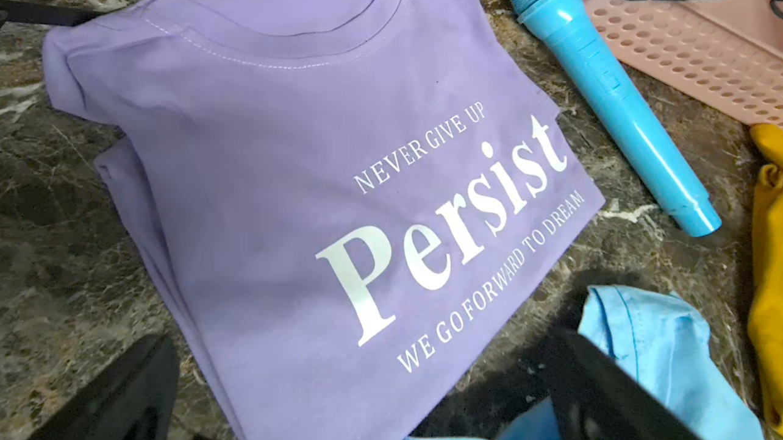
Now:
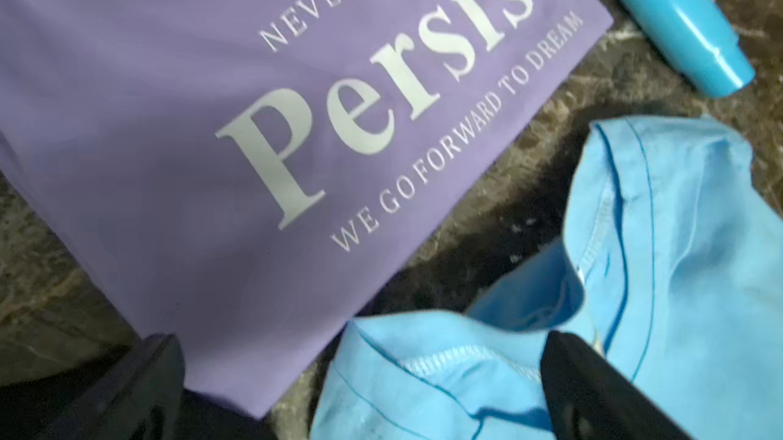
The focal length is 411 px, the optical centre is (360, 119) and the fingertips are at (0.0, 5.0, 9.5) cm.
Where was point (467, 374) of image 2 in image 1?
out of view
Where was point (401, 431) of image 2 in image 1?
out of view
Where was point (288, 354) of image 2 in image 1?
out of view
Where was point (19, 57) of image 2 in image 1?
[183, 173]
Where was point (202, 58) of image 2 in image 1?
[312, 192]
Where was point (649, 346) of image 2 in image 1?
out of view
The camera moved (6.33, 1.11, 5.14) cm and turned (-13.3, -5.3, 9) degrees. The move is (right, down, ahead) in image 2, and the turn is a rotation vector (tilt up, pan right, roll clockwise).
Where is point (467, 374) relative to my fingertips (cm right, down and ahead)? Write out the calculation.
Match in image 1: out of view, so can't triangulate
Depth ≈ 16.5 cm
Right of the camera ≈ 4.3 cm
Down from the camera ≈ 9.6 cm
From the fingertips = (right, down, depth) - fingertips = (4.3, 9.6, 16.5) - (0.0, 5.0, 9.5) = (4.3, 4.6, 7.0) cm
Between the fingers? no
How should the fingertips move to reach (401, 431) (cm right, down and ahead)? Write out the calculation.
Match in image 1: out of view, so can't triangulate
Depth ≈ 15.6 cm
Right of the camera ≈ 1.6 cm
Down from the camera ≈ 11.1 cm
From the fingertips = (right, down, depth) - fingertips = (1.6, 11.1, 15.6) - (0.0, 5.0, 9.5) = (1.6, 6.1, 6.1) cm
Between the fingers? no
